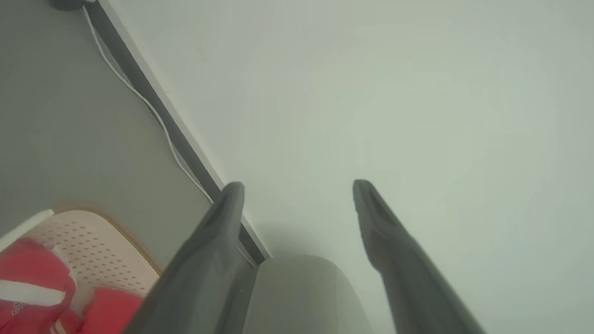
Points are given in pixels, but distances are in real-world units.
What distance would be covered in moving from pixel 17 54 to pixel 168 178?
1.220 ft

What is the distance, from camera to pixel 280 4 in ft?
1.77

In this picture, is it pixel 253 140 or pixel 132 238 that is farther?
pixel 253 140

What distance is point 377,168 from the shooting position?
710mm

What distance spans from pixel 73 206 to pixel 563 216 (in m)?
1.05

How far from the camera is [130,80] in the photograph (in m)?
0.67

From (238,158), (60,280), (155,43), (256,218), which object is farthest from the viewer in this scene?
(256,218)

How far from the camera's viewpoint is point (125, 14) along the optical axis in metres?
0.60

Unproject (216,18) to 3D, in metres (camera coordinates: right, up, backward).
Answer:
(-0.168, 0.313, -0.575)

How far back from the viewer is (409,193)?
73.4cm

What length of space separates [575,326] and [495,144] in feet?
3.07

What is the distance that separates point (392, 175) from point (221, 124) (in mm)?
464

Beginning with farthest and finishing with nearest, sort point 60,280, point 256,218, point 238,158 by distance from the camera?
point 256,218
point 238,158
point 60,280

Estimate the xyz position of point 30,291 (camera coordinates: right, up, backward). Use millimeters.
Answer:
(-327, -153, -325)

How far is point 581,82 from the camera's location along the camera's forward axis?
517mm

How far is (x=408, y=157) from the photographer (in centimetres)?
67.7

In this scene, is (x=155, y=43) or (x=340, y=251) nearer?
(x=155, y=43)

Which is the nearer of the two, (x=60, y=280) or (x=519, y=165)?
(x=60, y=280)

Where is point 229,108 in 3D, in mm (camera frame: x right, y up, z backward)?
(-164, 144, -685)

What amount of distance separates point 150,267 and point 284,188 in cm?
43.0

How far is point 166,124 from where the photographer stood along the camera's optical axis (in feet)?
2.37

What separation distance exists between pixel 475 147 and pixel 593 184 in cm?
32.2

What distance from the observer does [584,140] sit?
57.6cm
